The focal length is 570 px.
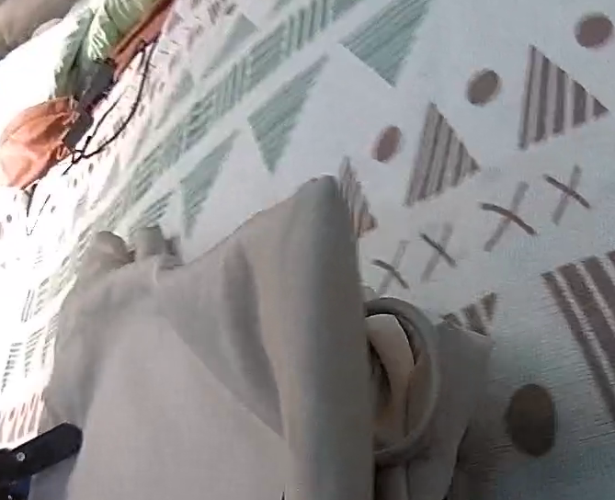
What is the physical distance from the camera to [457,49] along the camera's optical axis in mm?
200

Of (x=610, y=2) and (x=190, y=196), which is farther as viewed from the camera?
(x=190, y=196)

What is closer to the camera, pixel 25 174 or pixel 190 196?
pixel 190 196

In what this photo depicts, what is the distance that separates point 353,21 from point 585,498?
25.0 cm

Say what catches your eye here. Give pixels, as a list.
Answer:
- garment (203,415)

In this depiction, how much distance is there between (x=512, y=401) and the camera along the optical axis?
12.1cm

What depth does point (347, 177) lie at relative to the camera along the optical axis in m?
0.217

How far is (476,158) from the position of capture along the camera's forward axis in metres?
0.166

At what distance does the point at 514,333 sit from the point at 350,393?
0.208 feet

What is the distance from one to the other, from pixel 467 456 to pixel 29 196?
1.039 meters

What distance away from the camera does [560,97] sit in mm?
150

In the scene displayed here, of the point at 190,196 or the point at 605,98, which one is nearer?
the point at 605,98

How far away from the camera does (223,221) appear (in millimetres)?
288

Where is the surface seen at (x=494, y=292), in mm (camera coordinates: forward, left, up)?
(138, -47, -10)

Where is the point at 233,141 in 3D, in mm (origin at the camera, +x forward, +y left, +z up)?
(328, 44, 64)

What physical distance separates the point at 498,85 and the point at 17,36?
1.449 meters

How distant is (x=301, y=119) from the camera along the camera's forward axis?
10.66 inches

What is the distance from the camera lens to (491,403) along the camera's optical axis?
0.410 feet
